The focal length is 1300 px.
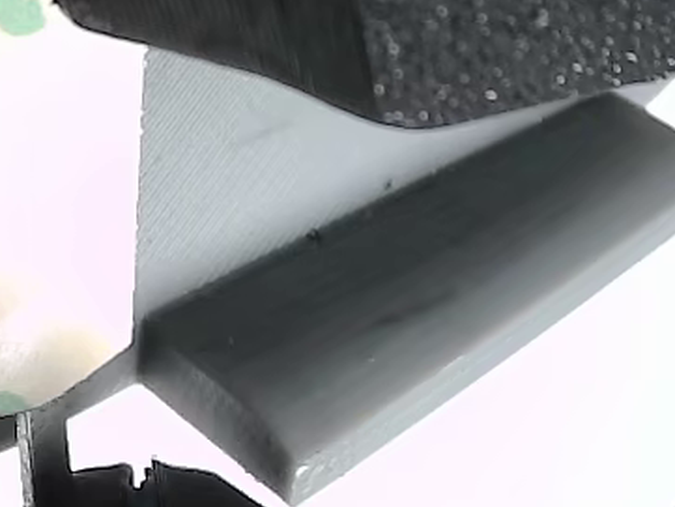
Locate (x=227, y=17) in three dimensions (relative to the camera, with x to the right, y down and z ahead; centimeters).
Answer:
(-0.6, -1.3, 6.9)

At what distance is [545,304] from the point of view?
142 mm

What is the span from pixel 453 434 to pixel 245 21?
0.300 m

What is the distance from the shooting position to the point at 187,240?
0.121 meters

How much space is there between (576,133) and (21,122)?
0.090m

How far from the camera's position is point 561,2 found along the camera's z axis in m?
0.067

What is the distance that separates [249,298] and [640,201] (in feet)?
0.191

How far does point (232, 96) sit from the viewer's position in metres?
0.115

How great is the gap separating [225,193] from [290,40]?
5.3 cm

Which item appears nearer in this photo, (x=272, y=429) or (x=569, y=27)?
(x=569, y=27)

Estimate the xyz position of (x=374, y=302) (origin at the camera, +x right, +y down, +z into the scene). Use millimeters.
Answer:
(4, 5, 131)

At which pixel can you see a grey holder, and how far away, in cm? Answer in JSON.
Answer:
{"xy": [425, 305], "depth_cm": 13.3}

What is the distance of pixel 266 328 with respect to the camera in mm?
124

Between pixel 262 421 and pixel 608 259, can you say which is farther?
pixel 608 259

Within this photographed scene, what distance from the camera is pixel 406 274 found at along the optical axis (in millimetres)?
136

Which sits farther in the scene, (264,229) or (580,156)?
(580,156)

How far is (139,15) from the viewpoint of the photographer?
0.239ft

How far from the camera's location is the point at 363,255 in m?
0.137
